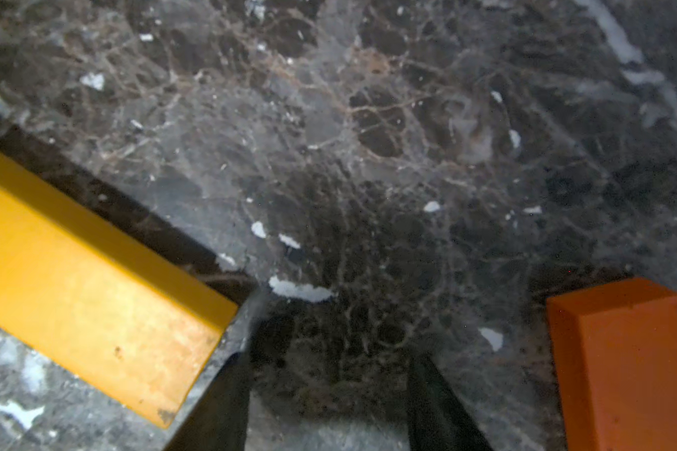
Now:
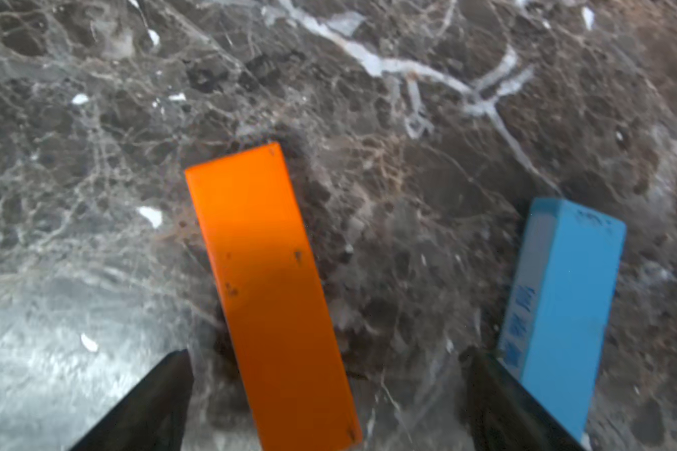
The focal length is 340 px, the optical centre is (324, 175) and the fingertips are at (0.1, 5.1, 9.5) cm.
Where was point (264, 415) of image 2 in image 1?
out of view
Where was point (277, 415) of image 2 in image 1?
out of view
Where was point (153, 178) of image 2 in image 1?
[498, 298]
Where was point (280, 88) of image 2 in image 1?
[649, 205]
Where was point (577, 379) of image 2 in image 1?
out of view
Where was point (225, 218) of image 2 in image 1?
[615, 377]
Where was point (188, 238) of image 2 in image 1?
[527, 366]
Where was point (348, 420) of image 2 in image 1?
out of view
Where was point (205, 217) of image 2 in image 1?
[594, 373]
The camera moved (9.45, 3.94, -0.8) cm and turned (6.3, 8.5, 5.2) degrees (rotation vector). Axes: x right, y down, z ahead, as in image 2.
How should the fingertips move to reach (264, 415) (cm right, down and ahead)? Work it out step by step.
In image 1: out of view, so can't triangulate
Estimated depth: about 10.0 cm
Right of the camera: about -1.8 cm
Down from the camera: about 6.6 cm
From the fingertips = (right, down, depth) - fingertips = (-1.8, 6.6, 10.0) - (0.1, 5.1, 9.5) = (-1.9, 1.5, 0.5) cm
Between the fingers? maybe
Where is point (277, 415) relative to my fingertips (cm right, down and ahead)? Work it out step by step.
In image 1: out of view, so can't triangulate
Estimated depth: about 10.0 cm
Right of the camera: about -1.4 cm
Down from the camera: about 6.6 cm
From the fingertips = (right, down, depth) - fingertips = (-1.4, 6.6, 10.0) - (0.1, 5.1, 9.5) = (-1.5, 1.5, 0.5) cm
Between the fingers? maybe
